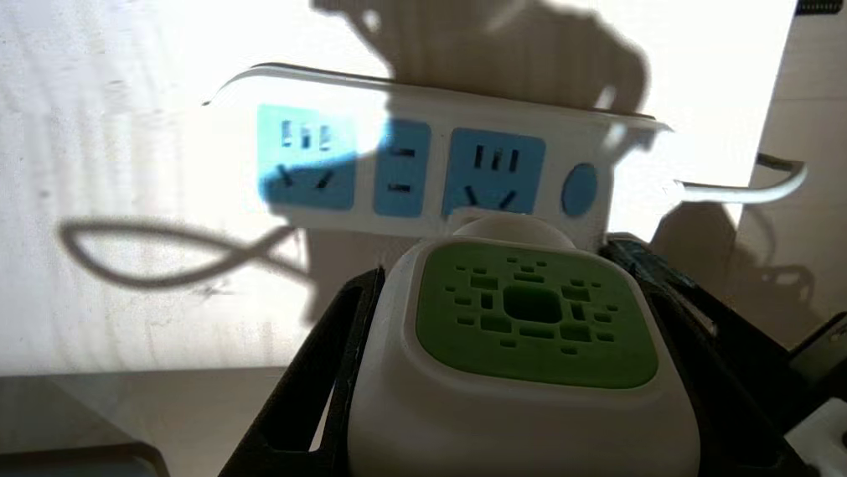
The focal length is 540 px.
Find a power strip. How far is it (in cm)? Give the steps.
Pixel: (391, 158)
Edges: (254, 140), (672, 199)
Span in pixels = sqrt((672 - 254)^2 + (199 - 140)^2) = 422 px
Physical span ≈ 15.3 cm
Distance = focal length * physical span / span in pixels = 540 * 15.3 / 422 = 19.6 cm
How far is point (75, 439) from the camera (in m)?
1.235
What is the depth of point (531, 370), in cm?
7.6
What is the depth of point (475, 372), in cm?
7.5
